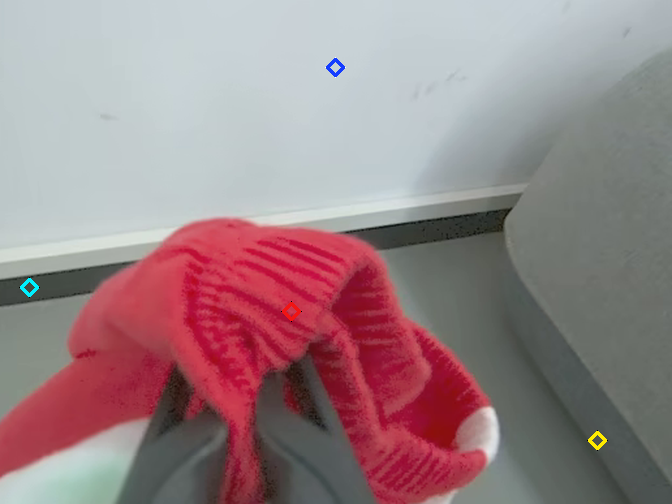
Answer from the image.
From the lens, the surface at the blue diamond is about 52 centimetres away.
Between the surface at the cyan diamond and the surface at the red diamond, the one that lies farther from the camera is the surface at the cyan diamond.
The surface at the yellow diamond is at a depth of 56 centimetres.
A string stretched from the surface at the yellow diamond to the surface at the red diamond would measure 55 centimetres.
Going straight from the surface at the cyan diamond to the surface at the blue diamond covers 33 centimetres.
